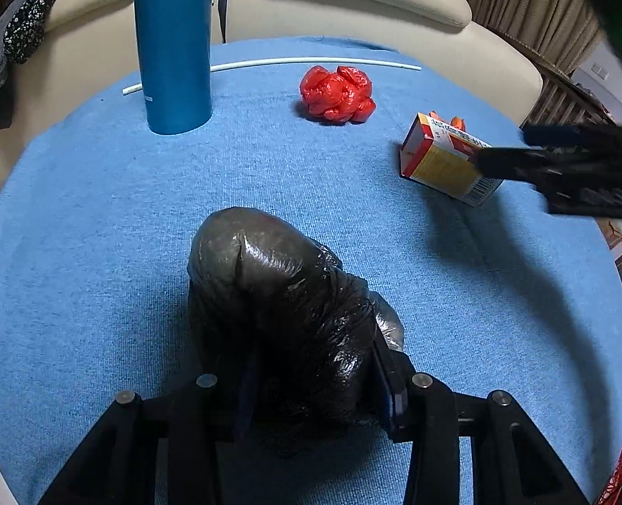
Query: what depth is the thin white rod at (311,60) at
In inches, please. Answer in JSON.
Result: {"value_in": 14.0}
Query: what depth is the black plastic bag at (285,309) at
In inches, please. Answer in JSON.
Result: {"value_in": 3.7}
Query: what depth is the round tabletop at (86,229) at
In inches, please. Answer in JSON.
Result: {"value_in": 5.6}
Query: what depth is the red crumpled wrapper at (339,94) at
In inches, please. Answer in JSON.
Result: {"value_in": 8.5}
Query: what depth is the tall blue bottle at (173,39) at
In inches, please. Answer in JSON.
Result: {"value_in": 5.6}
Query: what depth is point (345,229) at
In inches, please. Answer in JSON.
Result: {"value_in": 6.9}
